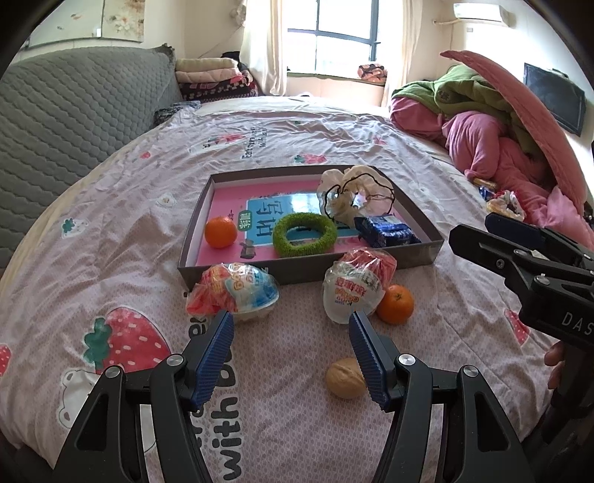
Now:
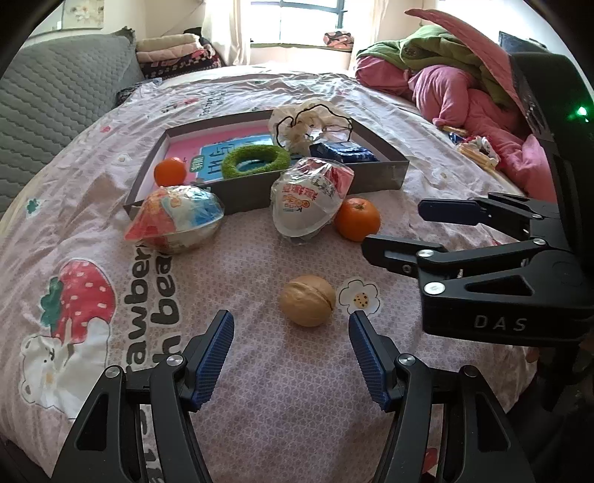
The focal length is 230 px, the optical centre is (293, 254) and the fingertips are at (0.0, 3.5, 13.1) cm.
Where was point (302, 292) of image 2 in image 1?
[346, 375]
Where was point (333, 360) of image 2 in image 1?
[362, 424]
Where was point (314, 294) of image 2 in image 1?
[355, 377]
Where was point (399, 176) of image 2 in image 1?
[433, 254]
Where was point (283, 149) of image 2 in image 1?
[330, 220]
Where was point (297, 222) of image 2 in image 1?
[345, 313]
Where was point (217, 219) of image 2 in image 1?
[274, 300]
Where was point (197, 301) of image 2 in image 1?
[253, 370]
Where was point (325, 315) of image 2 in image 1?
[360, 391]
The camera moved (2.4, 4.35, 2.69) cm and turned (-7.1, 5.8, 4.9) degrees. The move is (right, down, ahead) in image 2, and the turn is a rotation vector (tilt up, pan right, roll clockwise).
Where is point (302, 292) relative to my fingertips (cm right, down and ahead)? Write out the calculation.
Same point in image 1: (346, 375)
Lens distortion: too large to triangulate
Estimated depth ≈ 13.3 cm
Right of the camera = (x - centre x) · depth / focal length = (302 - 293) · 13.3 / 230 = 0.5 cm
Down from the camera = (y - centre y) · depth / focal length = (292 - 254) · 13.3 / 230 = 2.2 cm
Offset = (right, down, depth) - fingertips = (0.5, 2.2, 13.3) - (0.0, 3.5, 13.1) = (0.5, -1.3, 0.2) cm
Is that point where the fingertips would close? maybe
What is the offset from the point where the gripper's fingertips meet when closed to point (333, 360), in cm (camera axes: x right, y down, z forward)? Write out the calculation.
Same point in image 1: (362, 424)
Lens distortion: too large to triangulate
Estimated depth ≈ 12.6 cm
Right of the camera ≈ 2.4 cm
Down from the camera ≈ 6.3 cm
Offset = (right, down, depth) - fingertips = (2.4, 6.3, 12.6) - (0.0, 3.5, 13.1) = (2.4, 2.8, -0.5) cm
Is that point where the fingertips would close? no
